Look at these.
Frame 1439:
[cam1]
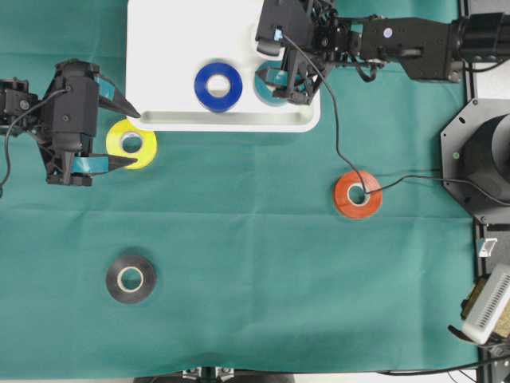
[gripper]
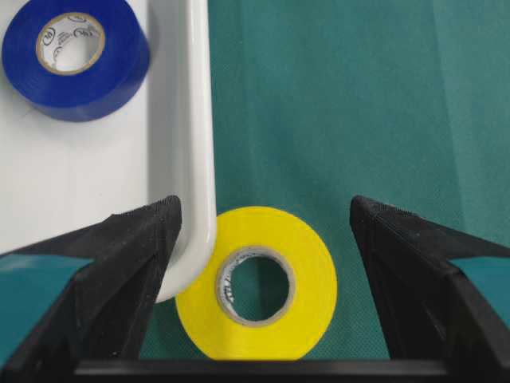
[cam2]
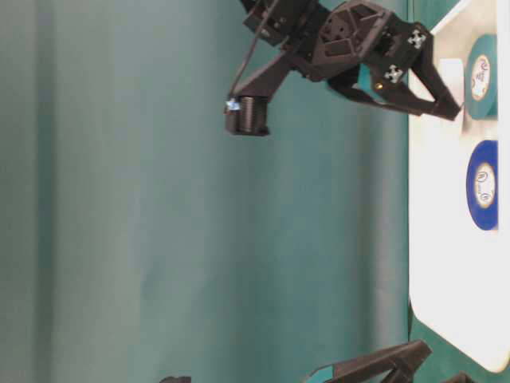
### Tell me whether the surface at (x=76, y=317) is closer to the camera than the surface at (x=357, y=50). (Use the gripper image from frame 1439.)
Yes.

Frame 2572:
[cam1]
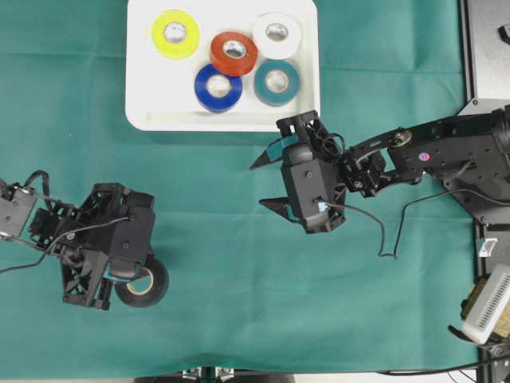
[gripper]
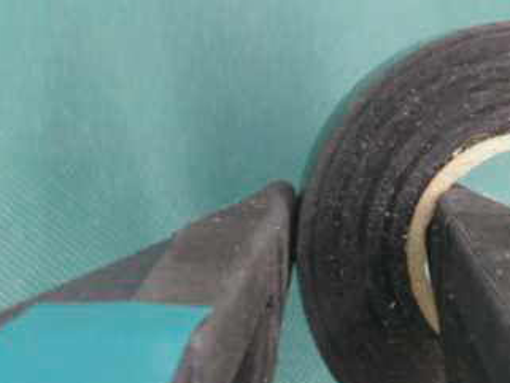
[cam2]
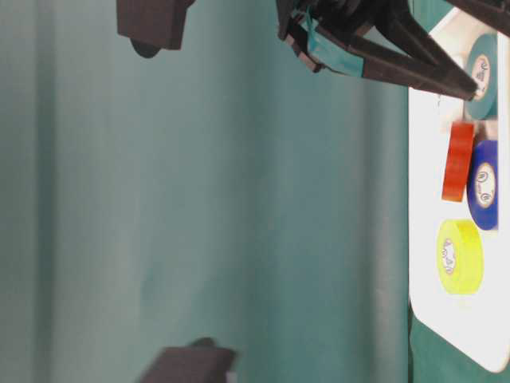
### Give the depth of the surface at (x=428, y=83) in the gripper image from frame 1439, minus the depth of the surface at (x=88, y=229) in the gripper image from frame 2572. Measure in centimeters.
4.4 centimeters.

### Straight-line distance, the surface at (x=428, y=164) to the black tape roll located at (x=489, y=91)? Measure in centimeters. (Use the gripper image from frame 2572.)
Approx. 1.3 centimeters.

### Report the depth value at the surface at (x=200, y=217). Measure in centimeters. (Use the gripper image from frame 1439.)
Approx. 21.7 centimeters.

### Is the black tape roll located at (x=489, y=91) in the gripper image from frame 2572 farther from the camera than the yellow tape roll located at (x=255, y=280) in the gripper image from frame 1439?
No.

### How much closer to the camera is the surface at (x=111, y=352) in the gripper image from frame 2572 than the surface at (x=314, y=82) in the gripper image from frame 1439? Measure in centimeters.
18.8 centimeters.

